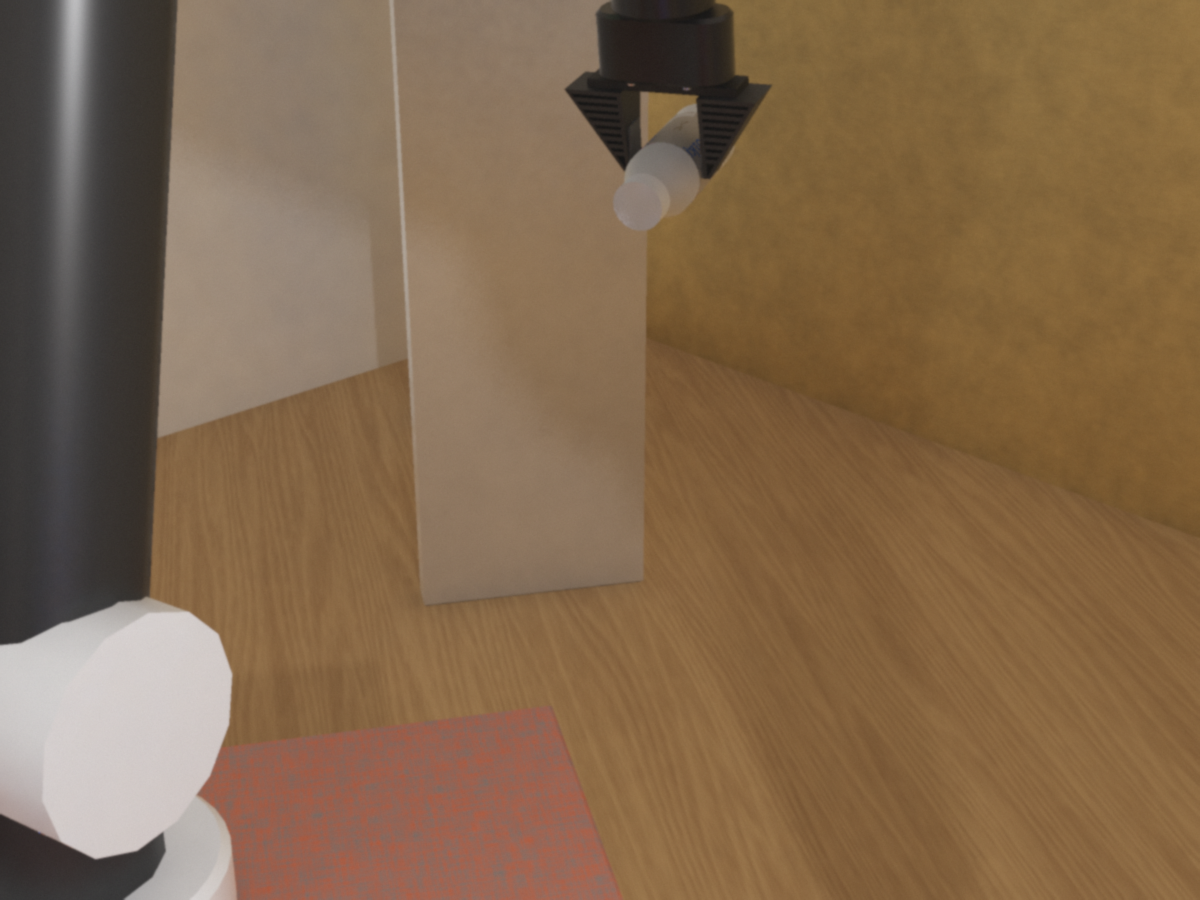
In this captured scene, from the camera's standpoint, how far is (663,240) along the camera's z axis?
333.1 cm

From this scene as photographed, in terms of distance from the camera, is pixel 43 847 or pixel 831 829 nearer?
pixel 43 847

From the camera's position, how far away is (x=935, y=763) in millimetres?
2092

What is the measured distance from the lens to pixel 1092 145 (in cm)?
257.9

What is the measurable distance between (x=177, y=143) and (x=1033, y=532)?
155.4cm

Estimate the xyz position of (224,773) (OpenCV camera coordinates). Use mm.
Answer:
(-181, 156, 811)

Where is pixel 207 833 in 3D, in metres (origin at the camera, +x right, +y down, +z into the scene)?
(-0.166, 0.162, 0.713)

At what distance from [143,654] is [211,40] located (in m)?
2.384

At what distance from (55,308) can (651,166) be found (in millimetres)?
455

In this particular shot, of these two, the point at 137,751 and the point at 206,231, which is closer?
the point at 137,751

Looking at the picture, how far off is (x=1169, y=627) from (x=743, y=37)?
4.273ft

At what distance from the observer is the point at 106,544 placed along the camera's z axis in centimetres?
62.3

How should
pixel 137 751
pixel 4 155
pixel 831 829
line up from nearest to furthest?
pixel 4 155
pixel 137 751
pixel 831 829

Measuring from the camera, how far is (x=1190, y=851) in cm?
193.4

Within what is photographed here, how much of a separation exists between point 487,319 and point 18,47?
172.1cm

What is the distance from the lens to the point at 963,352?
2872mm

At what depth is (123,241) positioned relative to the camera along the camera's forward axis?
597 mm

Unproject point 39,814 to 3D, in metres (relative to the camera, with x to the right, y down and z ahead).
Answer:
(-0.203, 0.132, 0.610)

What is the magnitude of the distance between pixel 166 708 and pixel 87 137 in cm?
21.8

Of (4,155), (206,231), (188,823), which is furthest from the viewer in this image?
(206,231)

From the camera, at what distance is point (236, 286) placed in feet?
9.899

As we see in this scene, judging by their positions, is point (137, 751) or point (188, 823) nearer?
point (137, 751)

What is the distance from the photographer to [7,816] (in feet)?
2.064
